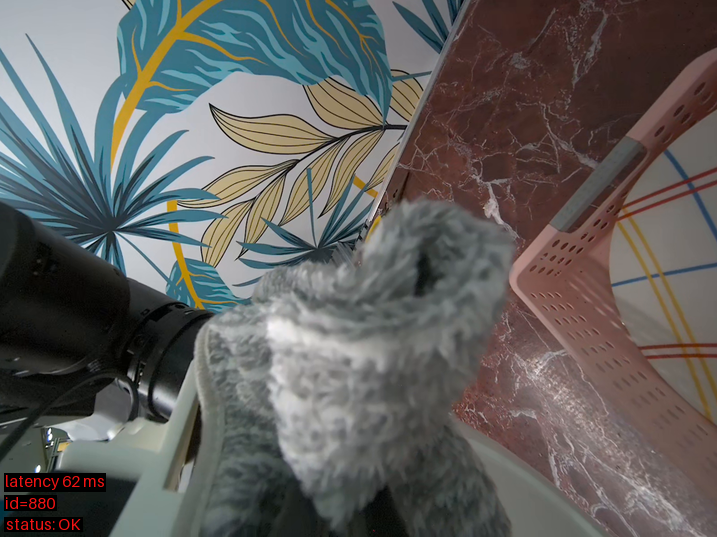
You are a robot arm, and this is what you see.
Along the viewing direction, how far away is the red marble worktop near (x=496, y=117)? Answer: 17.1 inches.
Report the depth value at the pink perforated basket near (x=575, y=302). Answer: 13.5 inches.
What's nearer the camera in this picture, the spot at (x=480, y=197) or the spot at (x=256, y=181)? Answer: The spot at (x=480, y=197).
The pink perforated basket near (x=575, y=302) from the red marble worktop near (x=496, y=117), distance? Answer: 9.9 inches.
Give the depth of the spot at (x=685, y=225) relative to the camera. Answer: 10.1 inches.
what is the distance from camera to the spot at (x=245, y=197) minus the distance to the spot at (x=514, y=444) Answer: 7.4 inches.
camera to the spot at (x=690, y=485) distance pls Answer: 10.8 inches.
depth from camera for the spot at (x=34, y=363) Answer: 5.3 inches.
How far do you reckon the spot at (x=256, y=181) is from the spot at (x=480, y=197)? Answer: 15.6 inches.
